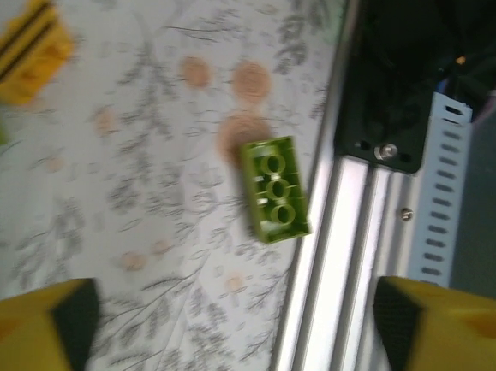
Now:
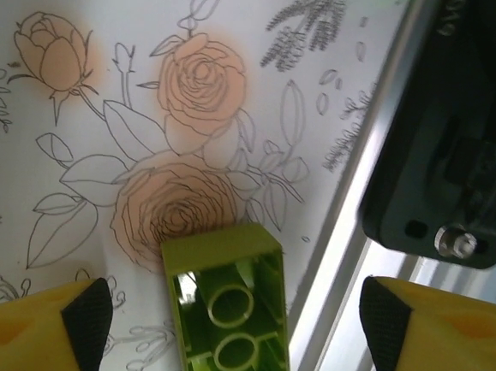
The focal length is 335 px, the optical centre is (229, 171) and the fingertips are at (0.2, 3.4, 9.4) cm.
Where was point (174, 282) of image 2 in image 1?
[247, 156]
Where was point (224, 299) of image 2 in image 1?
[270, 161]
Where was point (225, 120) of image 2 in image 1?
[261, 96]
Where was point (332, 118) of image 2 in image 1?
[310, 94]
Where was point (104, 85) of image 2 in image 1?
[212, 82]
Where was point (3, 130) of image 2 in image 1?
[175, 100]
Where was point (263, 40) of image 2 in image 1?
[274, 63]
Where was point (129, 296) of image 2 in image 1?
[224, 179]
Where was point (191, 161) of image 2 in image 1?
[248, 114]
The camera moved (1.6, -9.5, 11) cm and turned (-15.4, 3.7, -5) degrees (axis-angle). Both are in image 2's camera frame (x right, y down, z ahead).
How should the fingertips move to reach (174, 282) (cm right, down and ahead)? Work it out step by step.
Match in image 1: (247, 156)
Lens distortion: small
Without the rotation = (247, 156) rotated by (15.4, -3.7, 5) degrees = (231, 63)
Shift in y = 63 - 282 = -219 px
Pixels from centre = 63 - 171 = -108 px
Depth = (focal length · move down - pixels from centre · move ahead) / shift = (335 · (-9.5) - (-108) · 11) / (-219) = (-3182.5 - (-1188)) / (-219) = -1994.5 / (-219) = 9.1 cm
Right of the camera = (x - centre x) · depth / focal length = (174 - 229) · 9.1 / 335 = -1.5 cm
Down from the camera = (y - centre y) · depth / focal length = (282 - 171) · 9.1 / 335 = 3.0 cm
Offset = (right, down, depth) - fingertips = (-1.5, 3.0, 9.1) - (0.2, 3.4, 9.4) = (-1.7, -0.4, -0.3) cm
If I closed now, would that point be between the fingertips? yes
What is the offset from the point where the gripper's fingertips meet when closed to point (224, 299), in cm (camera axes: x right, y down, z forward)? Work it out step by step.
Match in image 1: (270, 161)
Lens distortion: small
Without the rotation = (270, 161) rotated by (15.4, -3.7, 5) degrees = (254, 71)
Shift in y = 71 - 299 = -228 px
Pixels from centre = 71 - 171 = -100 px
Depth = (focal length · move down - pixels from centre · move ahead) / shift = (335 · (-9.5) - (-100) · 11) / (-228) = (-3182.5 - (-1100)) / (-228) = -2082.5 / (-228) = 9.1 cm
Right of the camera = (x - centre x) · depth / focal length = (224 - 229) · 9.1 / 335 = -0.1 cm
Down from the camera = (y - centre y) · depth / focal length = (299 - 171) · 9.1 / 335 = 3.5 cm
Offset = (right, down, depth) - fingertips = (-0.1, 3.5, 9.1) - (0.2, 3.4, 9.4) = (-0.3, 0.1, -0.3) cm
If I closed now, would that point be between the fingertips? yes
